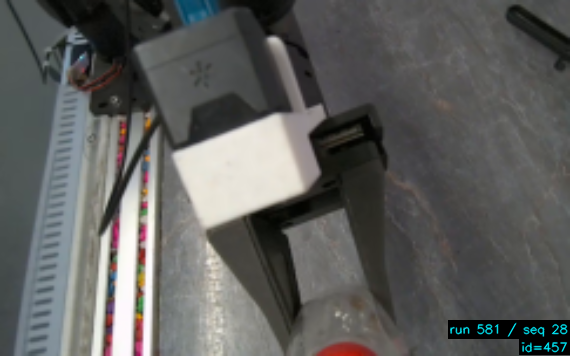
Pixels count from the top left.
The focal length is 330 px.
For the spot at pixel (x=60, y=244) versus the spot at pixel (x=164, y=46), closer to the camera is the spot at pixel (x=164, y=46).
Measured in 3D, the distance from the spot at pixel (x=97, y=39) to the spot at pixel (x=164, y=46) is forty-one centimetres.
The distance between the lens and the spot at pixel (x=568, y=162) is thirty-two centimetres.
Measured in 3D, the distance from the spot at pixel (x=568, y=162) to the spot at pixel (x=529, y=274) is thirteen centimetres.
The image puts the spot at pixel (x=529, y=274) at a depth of twenty-nine centimetres.
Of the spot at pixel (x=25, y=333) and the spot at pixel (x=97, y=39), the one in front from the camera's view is the spot at pixel (x=25, y=333).
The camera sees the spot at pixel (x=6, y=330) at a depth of thirty-seven centimetres.
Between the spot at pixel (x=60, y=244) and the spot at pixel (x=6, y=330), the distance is nine centimetres.
